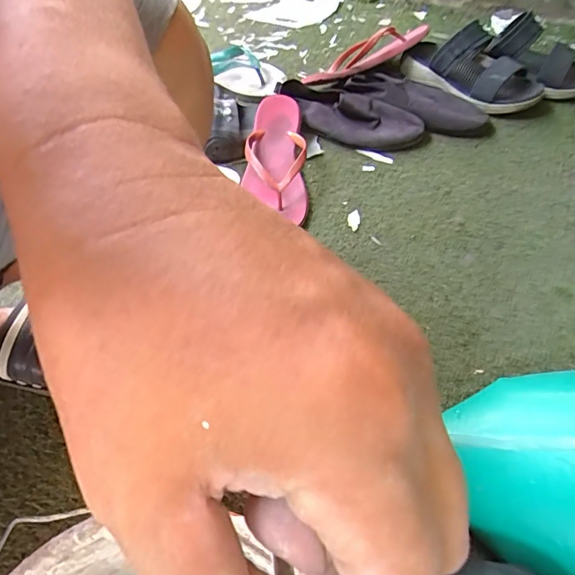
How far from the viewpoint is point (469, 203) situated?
616 mm

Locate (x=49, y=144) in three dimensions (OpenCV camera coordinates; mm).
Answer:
(-52, -31, 95)

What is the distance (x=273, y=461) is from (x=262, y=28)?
1141mm

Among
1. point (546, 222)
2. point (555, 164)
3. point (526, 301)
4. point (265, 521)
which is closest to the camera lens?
point (265, 521)

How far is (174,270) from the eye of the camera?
79 mm

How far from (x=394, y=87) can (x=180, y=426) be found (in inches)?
30.87

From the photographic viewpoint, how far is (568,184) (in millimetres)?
630

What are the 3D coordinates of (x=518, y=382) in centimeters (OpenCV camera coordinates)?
(22.4, 9.2, 42.6)

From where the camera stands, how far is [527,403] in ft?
1.342

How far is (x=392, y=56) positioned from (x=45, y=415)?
777 millimetres

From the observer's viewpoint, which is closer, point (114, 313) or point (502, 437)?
point (114, 313)

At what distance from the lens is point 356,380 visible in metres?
0.071

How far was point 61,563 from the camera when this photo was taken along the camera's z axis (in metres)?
0.272

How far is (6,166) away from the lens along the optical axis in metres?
0.101

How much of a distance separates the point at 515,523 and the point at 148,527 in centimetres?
36.0

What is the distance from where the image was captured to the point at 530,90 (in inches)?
28.47

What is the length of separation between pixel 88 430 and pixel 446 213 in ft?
1.980

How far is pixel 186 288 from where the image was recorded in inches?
3.10

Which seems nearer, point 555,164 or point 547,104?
point 555,164

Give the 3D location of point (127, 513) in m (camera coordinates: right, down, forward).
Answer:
(-0.031, 0.044, 0.086)

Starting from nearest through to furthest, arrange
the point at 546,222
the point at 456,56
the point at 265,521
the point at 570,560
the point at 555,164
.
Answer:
the point at 265,521
the point at 570,560
the point at 546,222
the point at 555,164
the point at 456,56

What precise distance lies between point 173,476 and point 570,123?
840 mm
